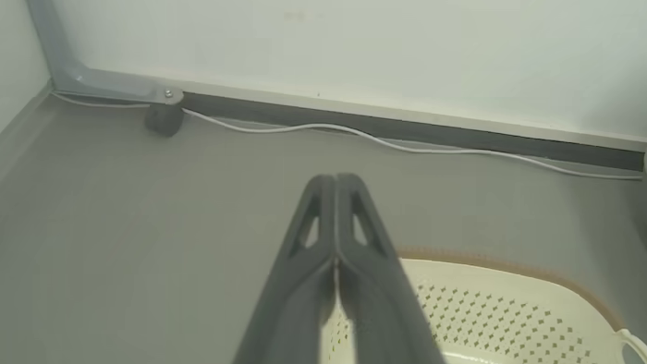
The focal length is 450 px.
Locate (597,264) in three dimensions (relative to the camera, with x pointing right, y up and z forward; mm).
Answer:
(413, -125, 659)

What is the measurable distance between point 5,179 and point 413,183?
632 mm

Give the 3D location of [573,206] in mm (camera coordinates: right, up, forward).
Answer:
(425, -42, 741)

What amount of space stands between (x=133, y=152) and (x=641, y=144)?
2.917 ft

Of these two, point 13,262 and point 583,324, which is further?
point 13,262

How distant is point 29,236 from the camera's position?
622 millimetres

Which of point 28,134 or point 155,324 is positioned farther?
point 28,134

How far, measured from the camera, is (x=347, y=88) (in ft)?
2.524

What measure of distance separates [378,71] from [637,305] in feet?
1.694

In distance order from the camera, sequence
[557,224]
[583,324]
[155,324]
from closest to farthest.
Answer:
[583,324] < [155,324] < [557,224]

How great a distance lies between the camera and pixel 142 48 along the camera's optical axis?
749 mm

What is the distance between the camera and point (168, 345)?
21.07 inches

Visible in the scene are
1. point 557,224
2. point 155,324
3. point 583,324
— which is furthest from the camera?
point 557,224

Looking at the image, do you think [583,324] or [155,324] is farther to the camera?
[155,324]

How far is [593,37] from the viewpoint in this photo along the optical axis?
2.146 feet

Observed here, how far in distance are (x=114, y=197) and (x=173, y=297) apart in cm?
20.1

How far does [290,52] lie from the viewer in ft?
2.390

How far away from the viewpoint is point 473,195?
740 millimetres

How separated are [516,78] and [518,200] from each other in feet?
0.668

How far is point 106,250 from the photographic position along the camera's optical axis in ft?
2.026

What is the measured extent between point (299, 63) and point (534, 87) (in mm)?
396

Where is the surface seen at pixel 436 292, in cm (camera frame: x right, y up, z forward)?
(12.4, -11.9, 49.1)

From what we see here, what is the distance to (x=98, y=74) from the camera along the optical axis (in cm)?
75.8
